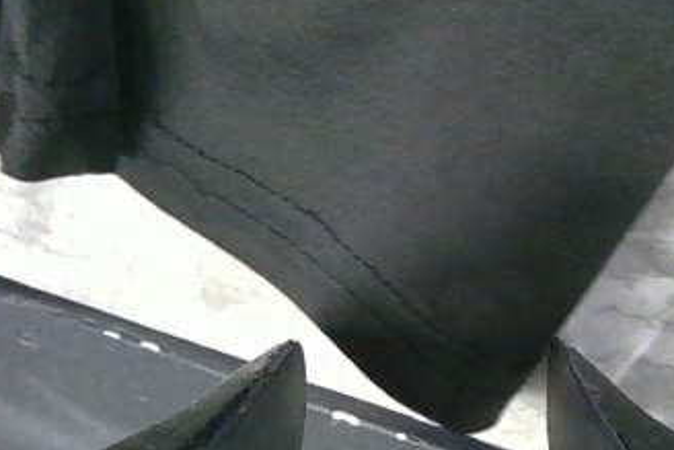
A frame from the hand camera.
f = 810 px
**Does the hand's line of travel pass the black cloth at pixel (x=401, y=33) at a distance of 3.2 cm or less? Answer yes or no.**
no

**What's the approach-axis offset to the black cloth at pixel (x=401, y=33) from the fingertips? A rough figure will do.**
3 cm

